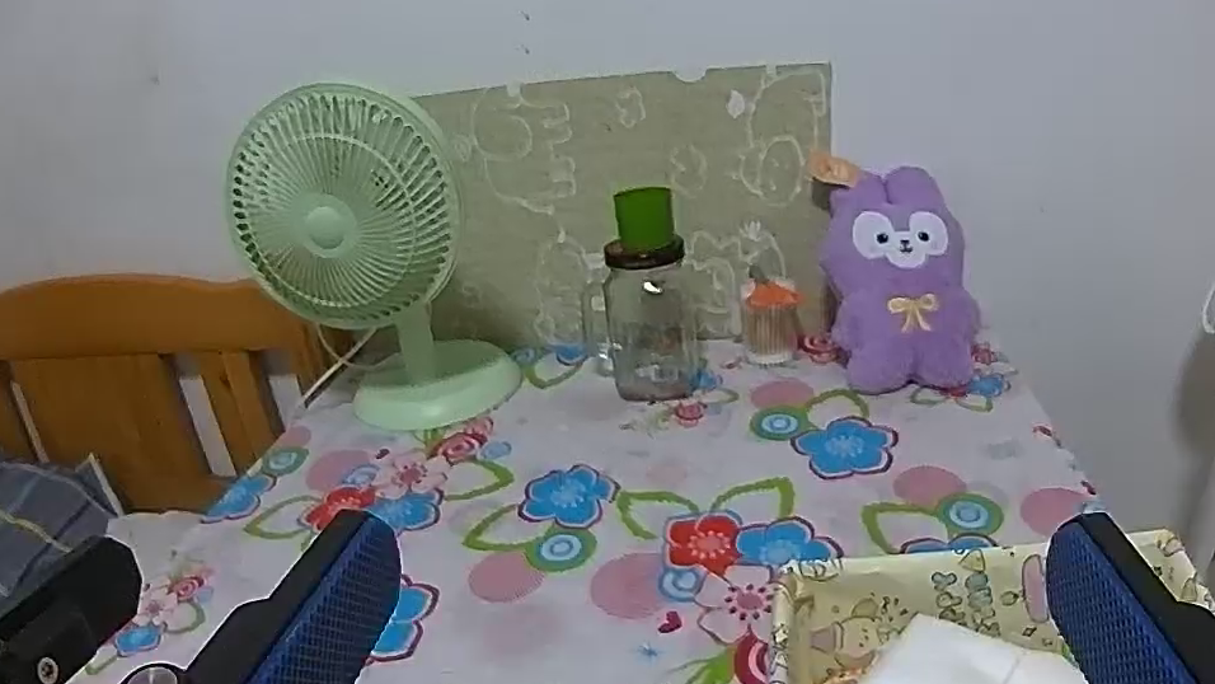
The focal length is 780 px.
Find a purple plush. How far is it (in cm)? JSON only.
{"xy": [892, 258], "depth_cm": 70.1}
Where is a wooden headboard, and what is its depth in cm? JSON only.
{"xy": [88, 350], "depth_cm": 83.2}
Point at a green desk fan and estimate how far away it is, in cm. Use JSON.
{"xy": [342, 196], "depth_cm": 56.4}
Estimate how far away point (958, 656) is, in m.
0.282
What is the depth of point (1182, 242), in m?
0.797
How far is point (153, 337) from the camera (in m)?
0.823
